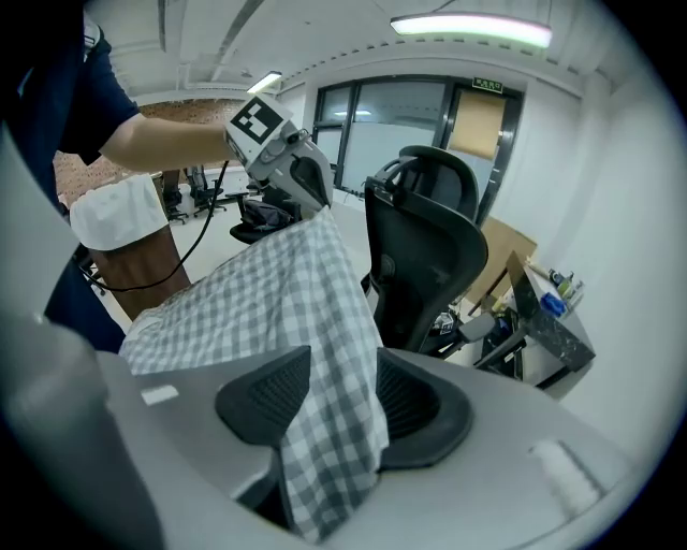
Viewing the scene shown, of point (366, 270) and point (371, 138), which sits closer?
point (366, 270)

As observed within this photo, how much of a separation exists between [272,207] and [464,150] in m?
2.361

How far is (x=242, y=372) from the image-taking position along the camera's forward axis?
0.064m

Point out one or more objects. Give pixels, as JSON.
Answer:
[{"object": "cloth", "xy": [323, 364]}]

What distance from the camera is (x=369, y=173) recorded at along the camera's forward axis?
249.2 cm

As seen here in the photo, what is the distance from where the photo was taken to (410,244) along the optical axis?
16.83 inches

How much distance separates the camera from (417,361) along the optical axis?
7.9cm

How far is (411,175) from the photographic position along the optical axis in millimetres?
362

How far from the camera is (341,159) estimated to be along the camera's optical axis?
2708 mm

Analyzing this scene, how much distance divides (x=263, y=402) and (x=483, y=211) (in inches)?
99.44

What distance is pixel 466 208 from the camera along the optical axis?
0.973ft

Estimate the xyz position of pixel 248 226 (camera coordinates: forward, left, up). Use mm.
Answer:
(1197, 792, 361)

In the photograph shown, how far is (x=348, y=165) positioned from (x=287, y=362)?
129.33 inches

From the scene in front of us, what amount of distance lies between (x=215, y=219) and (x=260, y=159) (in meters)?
3.189

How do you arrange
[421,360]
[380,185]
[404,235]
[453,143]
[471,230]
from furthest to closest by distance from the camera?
[453,143]
[404,235]
[380,185]
[471,230]
[421,360]

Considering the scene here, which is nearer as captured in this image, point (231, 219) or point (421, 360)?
point (421, 360)

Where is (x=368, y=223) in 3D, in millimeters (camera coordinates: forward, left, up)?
(662, -101, 193)

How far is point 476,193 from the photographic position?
0.898 feet
